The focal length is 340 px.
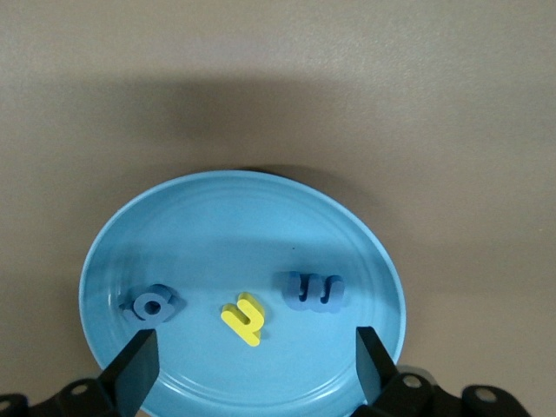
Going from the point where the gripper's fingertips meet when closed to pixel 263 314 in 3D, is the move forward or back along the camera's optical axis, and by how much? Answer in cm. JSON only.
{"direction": "forward", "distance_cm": 5.4}

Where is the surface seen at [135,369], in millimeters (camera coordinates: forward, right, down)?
(125, -54, 60)

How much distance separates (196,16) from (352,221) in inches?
5.20

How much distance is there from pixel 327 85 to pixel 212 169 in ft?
0.262

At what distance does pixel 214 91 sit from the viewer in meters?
0.182

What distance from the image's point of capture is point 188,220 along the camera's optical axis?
0.202 m

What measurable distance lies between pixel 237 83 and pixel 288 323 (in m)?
0.154

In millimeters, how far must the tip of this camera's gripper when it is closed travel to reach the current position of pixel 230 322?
59

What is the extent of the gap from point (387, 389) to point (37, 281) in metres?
0.235

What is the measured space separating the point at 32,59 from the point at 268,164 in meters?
0.139

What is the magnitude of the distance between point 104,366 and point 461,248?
239mm

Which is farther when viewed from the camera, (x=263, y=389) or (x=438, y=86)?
(x=263, y=389)

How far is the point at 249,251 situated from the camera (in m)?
0.209

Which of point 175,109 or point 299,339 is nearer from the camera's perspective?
point 175,109

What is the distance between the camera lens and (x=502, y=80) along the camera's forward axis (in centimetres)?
17.3

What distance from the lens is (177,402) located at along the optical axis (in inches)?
9.42

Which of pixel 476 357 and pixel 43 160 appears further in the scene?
pixel 476 357

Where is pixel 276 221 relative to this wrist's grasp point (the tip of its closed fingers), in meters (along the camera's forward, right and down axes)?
(0.037, 0.009, -0.053)

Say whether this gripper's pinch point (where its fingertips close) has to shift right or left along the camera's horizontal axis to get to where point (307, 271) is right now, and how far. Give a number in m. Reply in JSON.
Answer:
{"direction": "right", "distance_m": 0.028}

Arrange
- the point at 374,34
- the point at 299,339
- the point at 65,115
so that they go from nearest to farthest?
the point at 374,34, the point at 65,115, the point at 299,339

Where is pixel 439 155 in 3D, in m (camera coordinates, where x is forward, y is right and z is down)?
(0.187, 0.089, -0.030)

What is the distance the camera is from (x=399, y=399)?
0.096m

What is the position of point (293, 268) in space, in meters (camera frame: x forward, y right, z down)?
(0.212, 0.008, 0.037)

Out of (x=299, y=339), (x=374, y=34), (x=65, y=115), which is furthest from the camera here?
(x=299, y=339)

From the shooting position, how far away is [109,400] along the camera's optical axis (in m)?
0.098

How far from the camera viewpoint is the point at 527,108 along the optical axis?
177 millimetres

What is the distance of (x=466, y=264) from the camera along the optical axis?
0.208 metres
